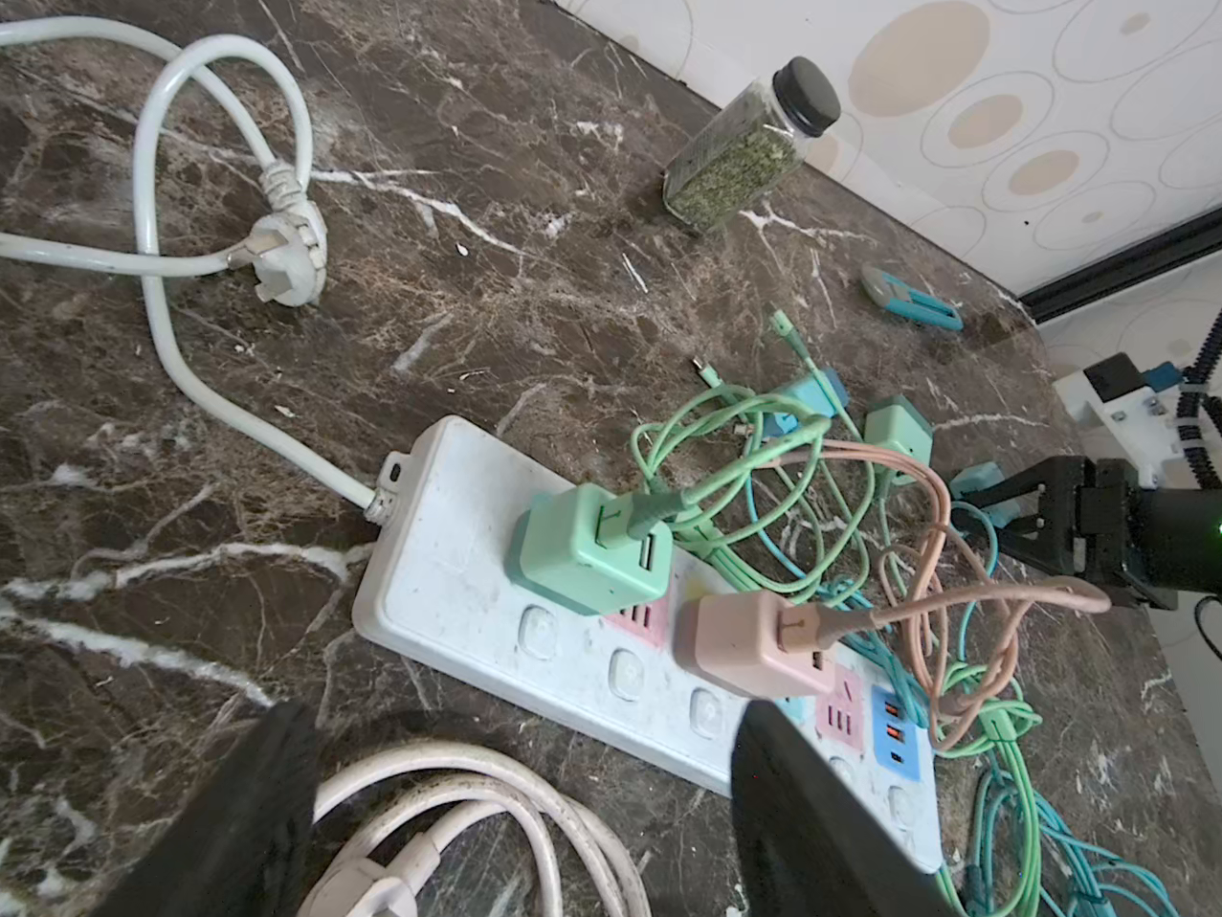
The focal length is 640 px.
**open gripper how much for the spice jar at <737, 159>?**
~5.3 cm.

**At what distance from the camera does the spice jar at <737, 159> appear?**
~38.8 cm.

